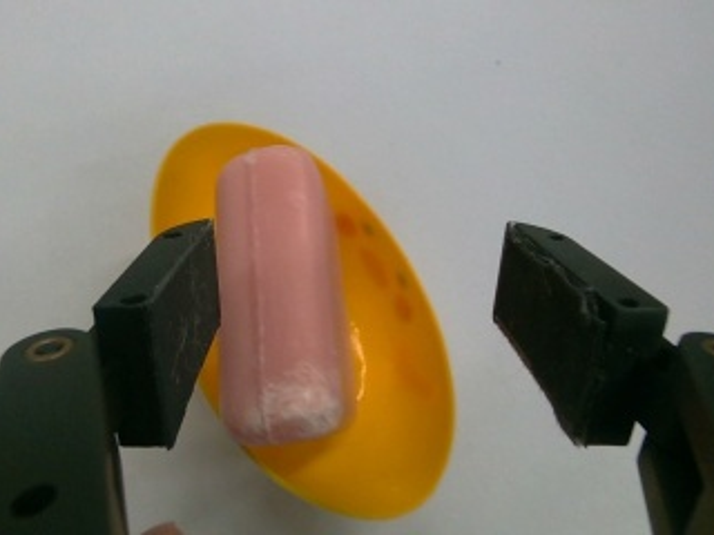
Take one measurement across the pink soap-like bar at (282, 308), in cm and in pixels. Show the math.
Physical size ≈ 7.7 cm
Edges: (276, 146), (287, 442)
Size in the image = √((287 − 276)² + (442 − 146)²) = 296 px
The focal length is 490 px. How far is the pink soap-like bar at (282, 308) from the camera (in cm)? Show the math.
Depth = focal length × physical size ÷ size in the image = 490 × 7.7 ÷ 296 = 12.7 cm
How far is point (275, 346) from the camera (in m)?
0.11
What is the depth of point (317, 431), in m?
0.11
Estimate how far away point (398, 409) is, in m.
0.15
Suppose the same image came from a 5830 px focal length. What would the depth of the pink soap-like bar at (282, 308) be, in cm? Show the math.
Depth = focal length × physical size ÷ size in the image = 5830 × 7.7 ÷ 296 = 151.7 cm
